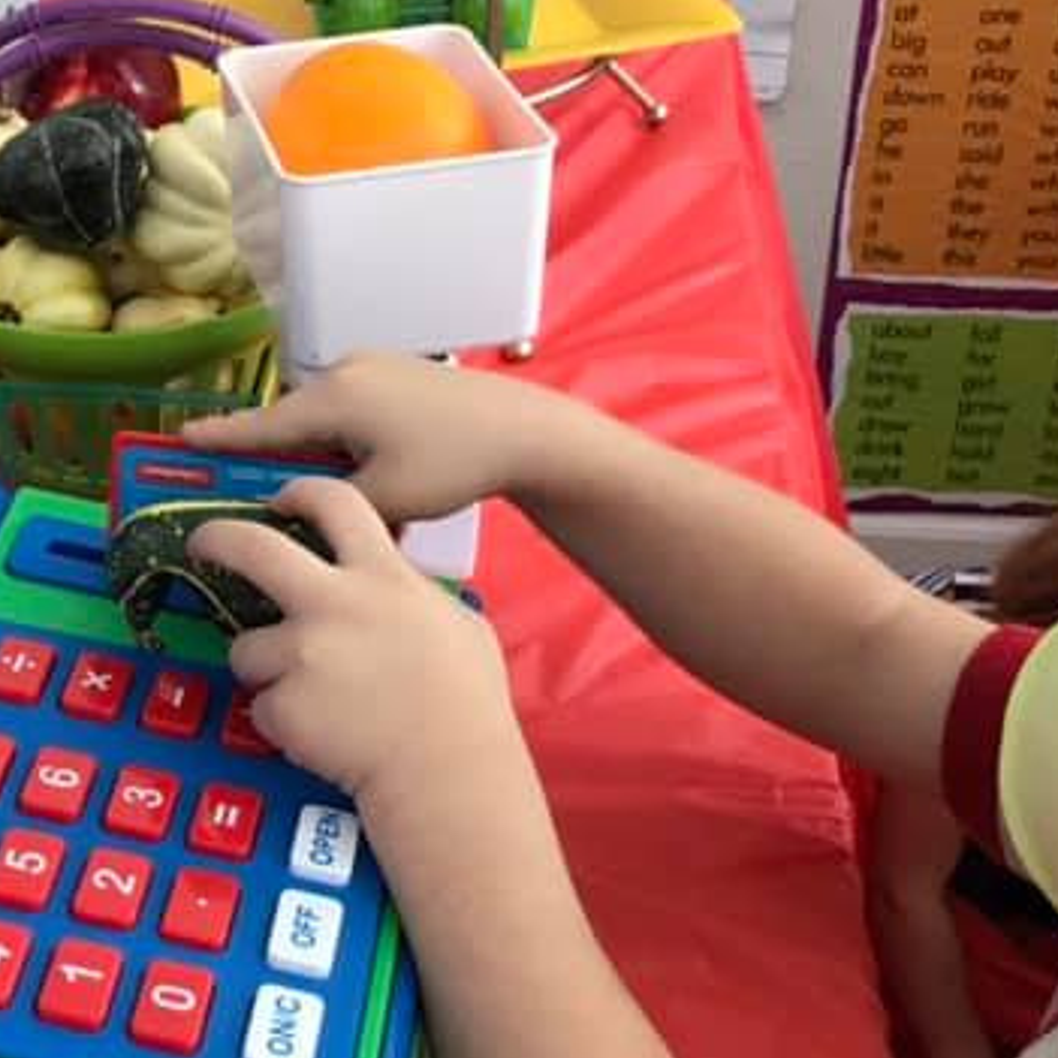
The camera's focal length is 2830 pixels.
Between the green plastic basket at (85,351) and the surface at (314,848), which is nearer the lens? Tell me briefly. Pretty sure it's the surface at (314,848).
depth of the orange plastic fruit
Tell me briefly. The depth is 1030 mm.
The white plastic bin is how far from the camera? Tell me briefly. Roughly 1012 mm.
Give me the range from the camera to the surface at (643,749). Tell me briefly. The surface at (643,749) sits about 1063 mm away.
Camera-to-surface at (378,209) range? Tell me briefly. Its depth is about 1008 mm.
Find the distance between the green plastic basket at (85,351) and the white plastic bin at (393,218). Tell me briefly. They're about 141 mm apart.
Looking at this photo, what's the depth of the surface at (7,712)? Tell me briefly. Looks like 895 mm.
